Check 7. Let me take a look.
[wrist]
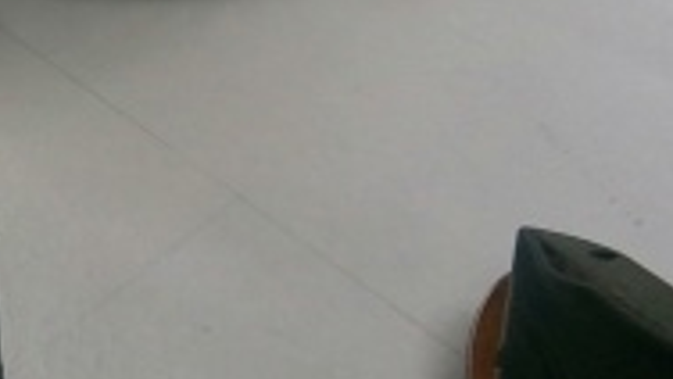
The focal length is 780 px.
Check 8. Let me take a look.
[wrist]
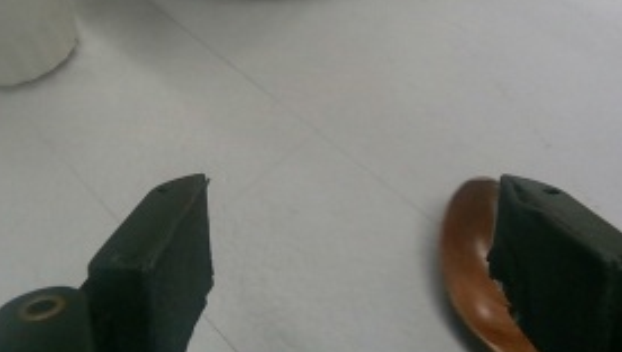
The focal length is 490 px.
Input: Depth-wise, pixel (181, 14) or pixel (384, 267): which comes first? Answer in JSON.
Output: {"value": "pixel (384, 267)"}
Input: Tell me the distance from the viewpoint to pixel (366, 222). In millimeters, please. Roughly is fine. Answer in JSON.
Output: {"value_mm": 205}
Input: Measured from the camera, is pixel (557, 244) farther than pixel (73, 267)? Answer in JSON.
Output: {"value": false}
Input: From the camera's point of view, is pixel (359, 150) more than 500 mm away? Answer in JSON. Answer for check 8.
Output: {"value": false}
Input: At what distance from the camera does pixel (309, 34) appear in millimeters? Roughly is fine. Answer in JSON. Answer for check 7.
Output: {"value_mm": 267}
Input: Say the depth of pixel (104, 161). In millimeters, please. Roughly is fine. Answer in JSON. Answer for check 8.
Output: {"value_mm": 218}
